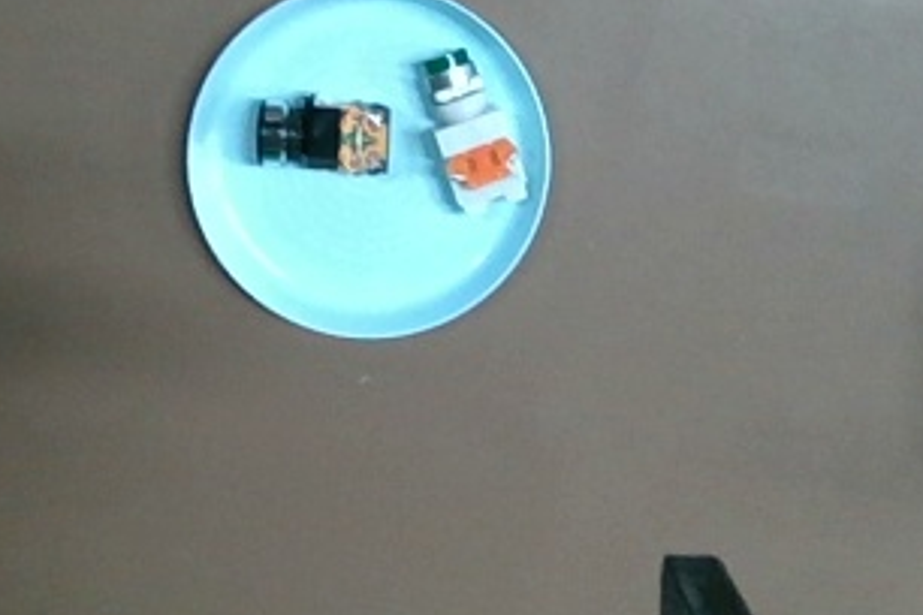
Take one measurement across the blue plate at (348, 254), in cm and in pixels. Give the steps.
Actual span ≈ 18.5 cm
Edge pixels: (188, 159), (550, 159)
Span in the image = 550 − 188 = 362 px
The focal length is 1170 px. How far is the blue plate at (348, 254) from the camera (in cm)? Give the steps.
Depth = focal length × actual span / span in the image = 1170 × 18.5 / 362 = 59.8 cm
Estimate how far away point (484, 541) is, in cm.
64.1
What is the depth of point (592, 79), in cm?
60.7
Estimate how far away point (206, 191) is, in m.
0.602
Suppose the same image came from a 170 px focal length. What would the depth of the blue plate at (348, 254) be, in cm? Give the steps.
Depth = focal length × actual span / span in the image = 170 × 18.5 / 362 = 8.7 cm
